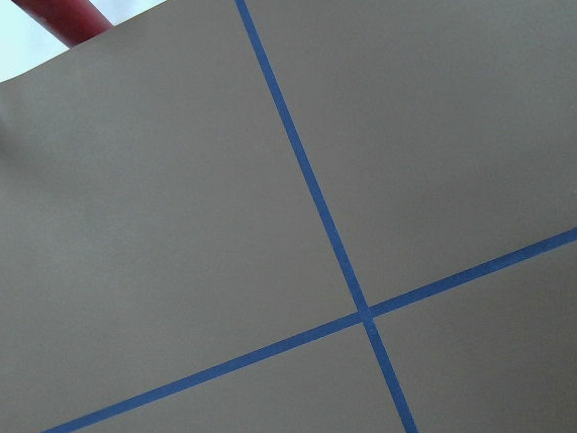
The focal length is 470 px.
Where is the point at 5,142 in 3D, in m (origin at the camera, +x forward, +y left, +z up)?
(0.544, 0.329, 0.086)

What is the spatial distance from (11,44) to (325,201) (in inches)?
20.98

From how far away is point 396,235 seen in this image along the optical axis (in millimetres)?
432

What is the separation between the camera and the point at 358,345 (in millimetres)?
421

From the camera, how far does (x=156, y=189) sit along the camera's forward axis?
0.492 m

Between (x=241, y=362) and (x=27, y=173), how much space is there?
1.063 ft

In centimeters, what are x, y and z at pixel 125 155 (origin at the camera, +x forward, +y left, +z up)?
(50.8, 17.6, 6.6)

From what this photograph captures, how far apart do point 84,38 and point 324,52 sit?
0.321m

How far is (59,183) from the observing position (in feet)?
1.701

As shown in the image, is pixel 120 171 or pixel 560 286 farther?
pixel 120 171

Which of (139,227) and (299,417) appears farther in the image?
(139,227)

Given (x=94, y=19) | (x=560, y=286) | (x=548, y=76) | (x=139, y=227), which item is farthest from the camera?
(x=94, y=19)

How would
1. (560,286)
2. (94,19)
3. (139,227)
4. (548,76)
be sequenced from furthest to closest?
1. (94,19)
2. (139,227)
3. (548,76)
4. (560,286)

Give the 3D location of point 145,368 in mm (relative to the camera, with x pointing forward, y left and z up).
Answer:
(458, 140, -148)

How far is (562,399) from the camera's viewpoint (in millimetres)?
379

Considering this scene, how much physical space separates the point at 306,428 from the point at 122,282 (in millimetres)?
230

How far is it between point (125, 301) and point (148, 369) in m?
0.071

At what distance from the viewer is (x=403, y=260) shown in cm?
42.6

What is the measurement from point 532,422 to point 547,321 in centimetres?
8.3

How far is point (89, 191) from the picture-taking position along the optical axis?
50.9cm

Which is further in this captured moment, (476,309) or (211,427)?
(211,427)

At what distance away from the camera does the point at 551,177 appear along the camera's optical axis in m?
0.413

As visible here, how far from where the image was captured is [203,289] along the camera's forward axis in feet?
1.512
